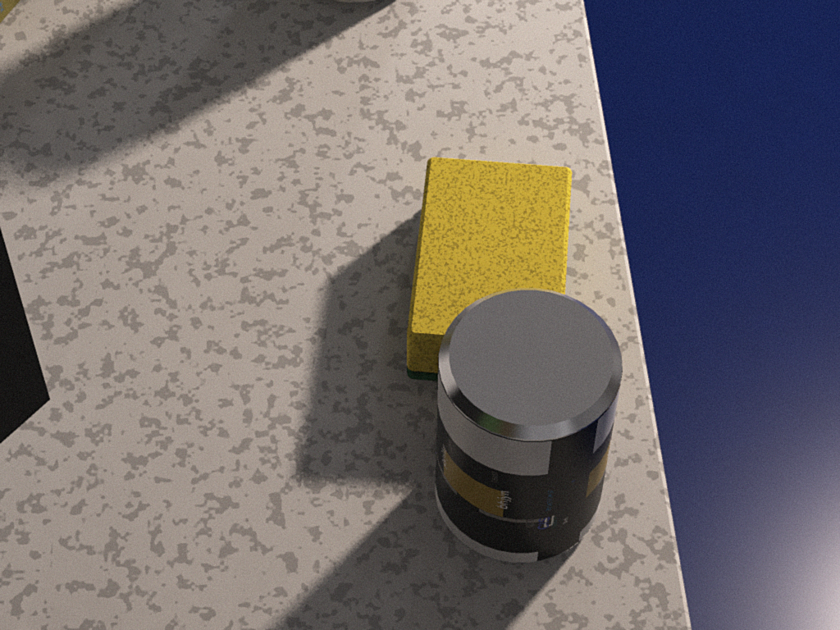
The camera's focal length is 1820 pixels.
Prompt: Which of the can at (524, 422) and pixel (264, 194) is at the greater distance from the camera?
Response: pixel (264, 194)

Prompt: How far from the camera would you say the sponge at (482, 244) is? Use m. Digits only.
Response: 0.855

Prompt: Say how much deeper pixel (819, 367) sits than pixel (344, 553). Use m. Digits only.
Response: 1.147

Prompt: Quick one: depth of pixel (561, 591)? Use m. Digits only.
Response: 0.790

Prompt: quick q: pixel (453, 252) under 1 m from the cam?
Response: yes

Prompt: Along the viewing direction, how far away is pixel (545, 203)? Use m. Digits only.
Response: 0.870

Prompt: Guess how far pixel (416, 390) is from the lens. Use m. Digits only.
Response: 0.850

